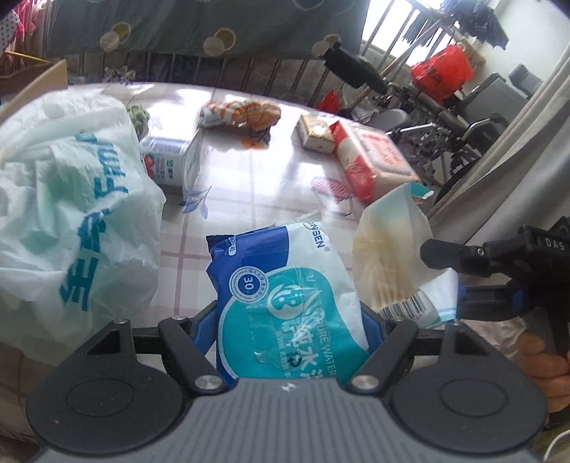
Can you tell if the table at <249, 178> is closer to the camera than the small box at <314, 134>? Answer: Yes
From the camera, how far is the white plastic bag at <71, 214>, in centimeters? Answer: 10.3cm
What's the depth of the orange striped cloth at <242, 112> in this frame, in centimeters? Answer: 36.0cm
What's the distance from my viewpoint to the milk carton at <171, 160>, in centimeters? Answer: 23.7cm
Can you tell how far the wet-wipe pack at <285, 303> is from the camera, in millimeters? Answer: 113mm
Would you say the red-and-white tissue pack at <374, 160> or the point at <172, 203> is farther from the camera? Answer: The red-and-white tissue pack at <374, 160>
